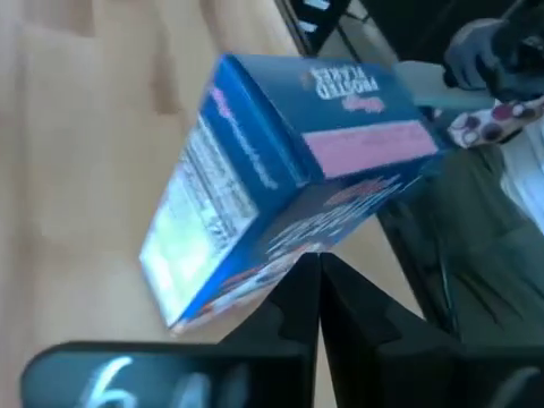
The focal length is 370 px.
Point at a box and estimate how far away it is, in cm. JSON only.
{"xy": [313, 142], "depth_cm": 8.7}
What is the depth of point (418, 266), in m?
0.27
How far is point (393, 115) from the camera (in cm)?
11.2
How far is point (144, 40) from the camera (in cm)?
26.4
